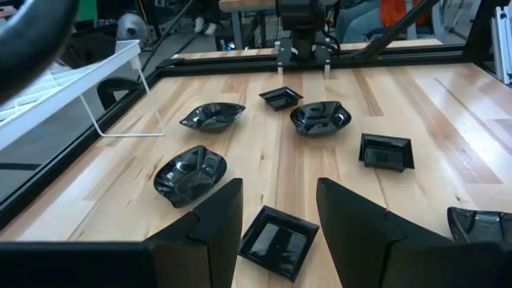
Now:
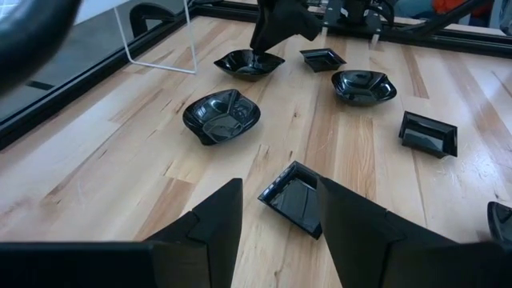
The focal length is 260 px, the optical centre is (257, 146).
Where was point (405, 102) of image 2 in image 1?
[362, 123]
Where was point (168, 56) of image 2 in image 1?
[137, 123]
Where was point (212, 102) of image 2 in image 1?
[178, 165]
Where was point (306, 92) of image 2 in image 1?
[270, 132]
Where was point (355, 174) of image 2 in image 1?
hidden
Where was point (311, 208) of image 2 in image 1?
[286, 250]
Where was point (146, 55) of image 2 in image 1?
[117, 126]
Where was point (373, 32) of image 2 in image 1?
[323, 63]
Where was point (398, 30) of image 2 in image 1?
[346, 57]
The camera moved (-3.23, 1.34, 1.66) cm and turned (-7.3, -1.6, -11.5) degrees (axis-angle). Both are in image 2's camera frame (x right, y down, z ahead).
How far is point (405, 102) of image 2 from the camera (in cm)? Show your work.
In image 1: (362, 123)
Lens distortion: small
With the camera's turn undone = (362, 123) rotated by (7.3, 1.6, 11.5) degrees = (378, 112)
Disparity in x = 378 - 405 = -27 px
Pixels from centre = 378 - 257 = 121 px
Depth = (focal length · move right - pixels from centre · move ahead) / disparity = (260 · (-3.23) - 121 · 1.66) / (-27) = (-839.8 - 200.86) / (-27) = -1040.66 / (-27) = 38.5 cm
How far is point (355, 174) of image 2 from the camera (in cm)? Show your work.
In image 1: hidden, so can't triangulate
Depth by eye ≈ 27.9 cm
